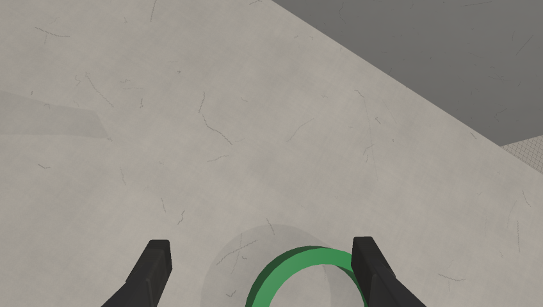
Of the two, the point at (312, 231) and the point at (407, 11), which one is farther back?
Answer: the point at (407, 11)
depth of the point at (104, 275)
Answer: 7.6 in
For this photo, is the point at (314, 95) or the point at (321, 2) closer to the camera?
Answer: the point at (314, 95)
